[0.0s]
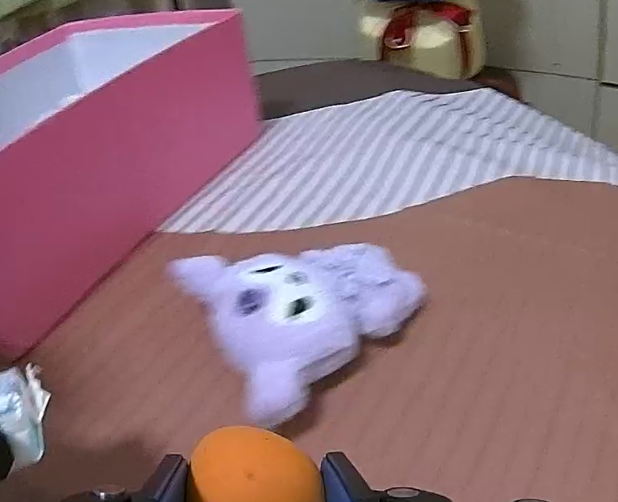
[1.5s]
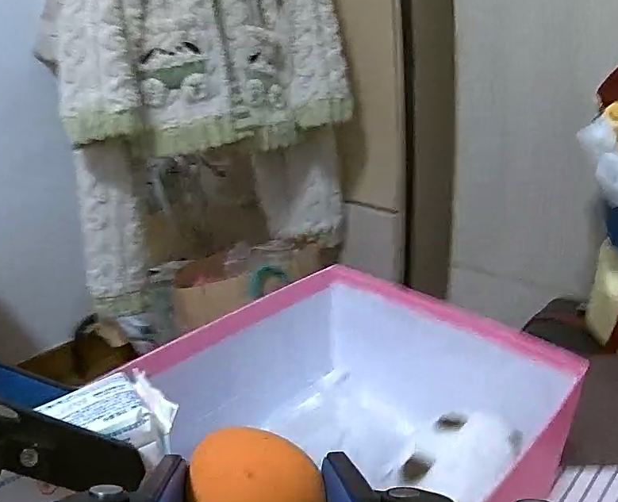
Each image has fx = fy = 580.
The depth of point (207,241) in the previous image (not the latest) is 14.8 inches.
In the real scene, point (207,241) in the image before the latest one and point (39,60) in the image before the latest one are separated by 11.2 inches, point to point.
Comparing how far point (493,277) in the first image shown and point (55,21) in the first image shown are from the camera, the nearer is point (493,277) in the first image shown.
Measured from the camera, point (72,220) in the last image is 62.3 inches away.
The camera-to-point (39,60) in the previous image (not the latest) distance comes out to 19.6 inches.
